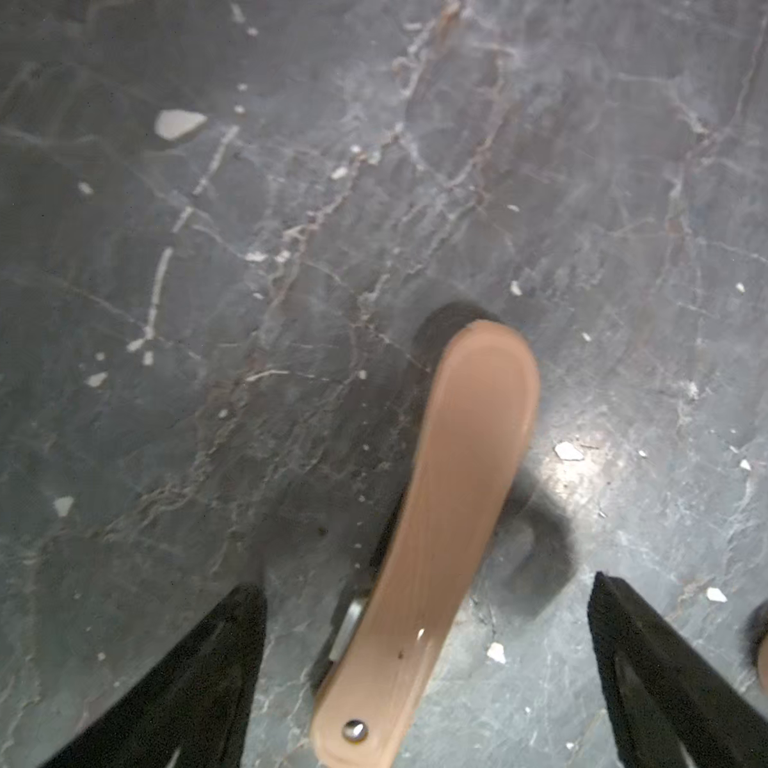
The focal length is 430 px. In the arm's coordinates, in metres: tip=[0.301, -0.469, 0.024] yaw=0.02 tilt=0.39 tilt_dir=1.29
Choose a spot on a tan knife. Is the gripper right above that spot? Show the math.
Tan knife: pixel (454, 507)
Where the gripper would land: (430, 611)
Gap right in the picture ≈ 0.004 m
Gap up in the picture ≈ 0.025 m
Picture right, in the arm's axes = (cos(yaw), sin(yaw)) = (cos(0.02), sin(0.02)) = (1.000, 0.020)
Picture up, in the arm's axes = (-sin(yaw), cos(yaw)) = (-0.020, 1.000)
Move = gap right × picture right + gap up × picture up = 0.004 × (1.000, 0.020) + 0.025 × (-0.020, 1.000) = (0.004, 0.025) m
Target = tip + move = (0.301, -0.469) + (0.004, 0.025) = (0.305, -0.444) m
Distance to move = √(0.004² + 0.025²) = 0.025 m
Lined up (within 0.02 m)? 0.025 ≥ 0.02, so no
